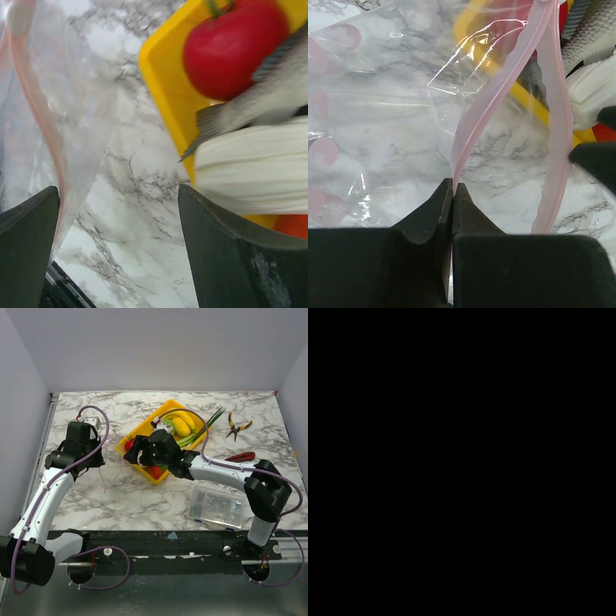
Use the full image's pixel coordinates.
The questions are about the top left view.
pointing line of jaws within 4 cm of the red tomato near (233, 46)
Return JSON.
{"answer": false}

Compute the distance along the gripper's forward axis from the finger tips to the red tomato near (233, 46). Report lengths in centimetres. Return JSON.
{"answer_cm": 8}

